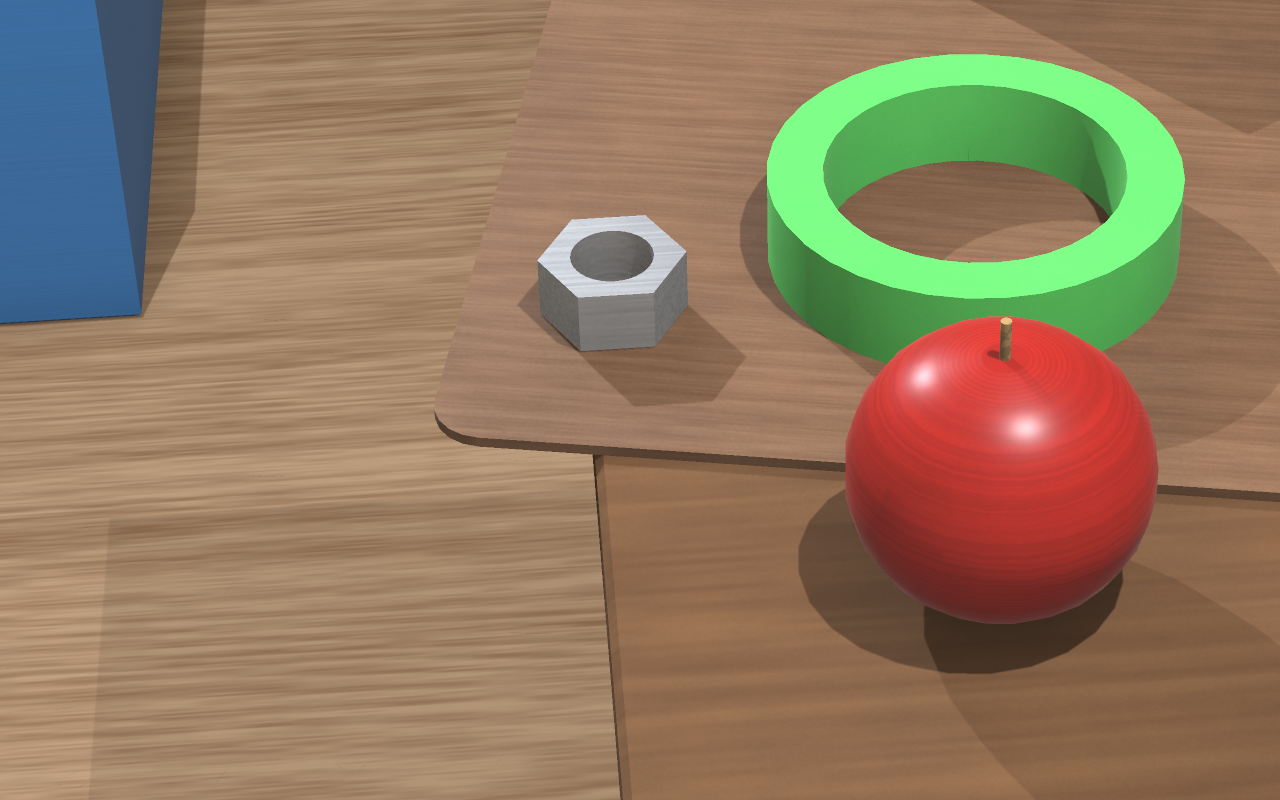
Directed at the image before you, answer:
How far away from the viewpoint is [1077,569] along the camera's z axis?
2.632 ft

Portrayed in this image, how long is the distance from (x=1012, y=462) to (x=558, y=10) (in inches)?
11.26

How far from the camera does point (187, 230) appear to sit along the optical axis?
2.364 m

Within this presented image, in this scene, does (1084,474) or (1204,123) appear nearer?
(1084,474)

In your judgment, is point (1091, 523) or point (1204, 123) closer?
point (1091, 523)

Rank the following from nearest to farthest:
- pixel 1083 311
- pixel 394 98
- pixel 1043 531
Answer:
1. pixel 1043 531
2. pixel 1083 311
3. pixel 394 98

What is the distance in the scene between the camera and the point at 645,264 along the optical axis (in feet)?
3.025

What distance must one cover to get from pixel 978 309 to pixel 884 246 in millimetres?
31

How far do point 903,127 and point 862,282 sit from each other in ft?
0.259

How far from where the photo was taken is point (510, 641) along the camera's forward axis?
2.056m

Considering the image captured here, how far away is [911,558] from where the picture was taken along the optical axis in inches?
31.73

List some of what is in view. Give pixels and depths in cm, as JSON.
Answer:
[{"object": "nut", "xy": [613, 283], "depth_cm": 90.4}]

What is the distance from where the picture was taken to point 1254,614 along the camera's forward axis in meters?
0.834

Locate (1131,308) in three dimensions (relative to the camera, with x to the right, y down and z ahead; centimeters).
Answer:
(12.0, -2.2, 90.3)

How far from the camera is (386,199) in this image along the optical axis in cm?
238.3

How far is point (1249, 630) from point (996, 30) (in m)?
0.243

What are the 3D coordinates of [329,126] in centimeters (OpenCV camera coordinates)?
(-20.6, -18.2, 244.9)

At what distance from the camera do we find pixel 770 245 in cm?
92.9
